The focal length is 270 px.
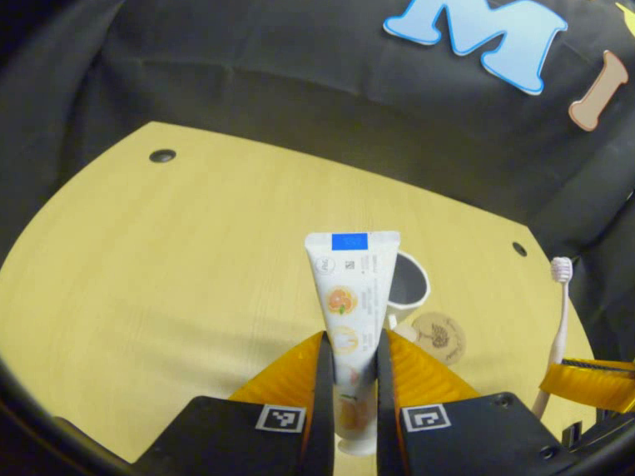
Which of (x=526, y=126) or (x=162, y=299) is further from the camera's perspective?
(x=526, y=126)

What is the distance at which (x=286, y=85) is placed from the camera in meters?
0.494

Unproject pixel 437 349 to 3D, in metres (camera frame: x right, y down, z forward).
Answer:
(0.166, 0.185, 0.324)

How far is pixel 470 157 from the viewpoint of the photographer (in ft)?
1.830

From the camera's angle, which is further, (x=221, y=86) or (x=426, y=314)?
(x=221, y=86)

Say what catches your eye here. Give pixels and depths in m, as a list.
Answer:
- toothpaste [351, 294]: 0.108 m

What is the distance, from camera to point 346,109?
1.718 ft

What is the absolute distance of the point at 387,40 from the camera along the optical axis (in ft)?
1.260

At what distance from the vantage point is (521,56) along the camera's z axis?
0.316m

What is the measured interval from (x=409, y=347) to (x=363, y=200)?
462 millimetres

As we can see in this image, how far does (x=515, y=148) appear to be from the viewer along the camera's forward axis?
50.5 centimetres

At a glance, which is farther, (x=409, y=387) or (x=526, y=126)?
(x=526, y=126)

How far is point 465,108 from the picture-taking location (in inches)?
18.37

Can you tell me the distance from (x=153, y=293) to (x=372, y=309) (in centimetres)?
29.9

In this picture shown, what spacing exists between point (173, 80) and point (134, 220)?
0.444 meters

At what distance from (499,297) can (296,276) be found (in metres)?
0.411

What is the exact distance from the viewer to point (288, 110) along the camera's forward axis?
542mm

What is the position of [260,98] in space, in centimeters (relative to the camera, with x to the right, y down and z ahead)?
(-14.3, -35.7, 52.5)
